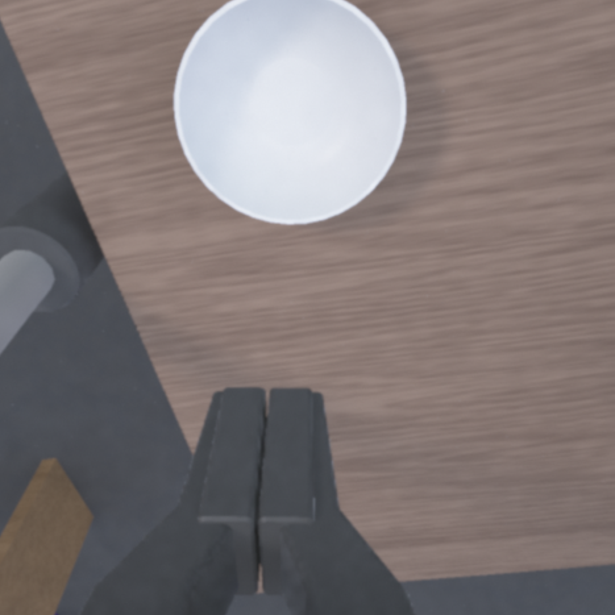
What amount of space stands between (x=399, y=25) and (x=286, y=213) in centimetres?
15.8

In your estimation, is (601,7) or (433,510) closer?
(601,7)

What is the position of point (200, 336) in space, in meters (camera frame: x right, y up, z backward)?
(-0.108, -0.029, -0.528)

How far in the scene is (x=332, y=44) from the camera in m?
0.366

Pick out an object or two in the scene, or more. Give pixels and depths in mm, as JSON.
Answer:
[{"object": "bowl", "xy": [290, 104], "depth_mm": 397}]

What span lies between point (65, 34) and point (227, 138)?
0.452ft

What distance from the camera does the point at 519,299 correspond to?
49.8cm

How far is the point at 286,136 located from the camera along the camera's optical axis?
0.411 metres

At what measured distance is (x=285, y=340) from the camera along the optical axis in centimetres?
52.9

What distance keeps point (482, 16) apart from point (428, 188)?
0.430 feet

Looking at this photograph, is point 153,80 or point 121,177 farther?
point 121,177

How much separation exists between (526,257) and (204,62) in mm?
318

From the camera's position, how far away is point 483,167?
427 mm

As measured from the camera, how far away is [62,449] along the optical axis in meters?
1.556

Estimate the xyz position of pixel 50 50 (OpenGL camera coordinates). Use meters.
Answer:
(-0.192, 0.192, -0.381)

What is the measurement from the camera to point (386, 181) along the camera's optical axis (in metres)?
0.434

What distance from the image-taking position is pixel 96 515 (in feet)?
5.675
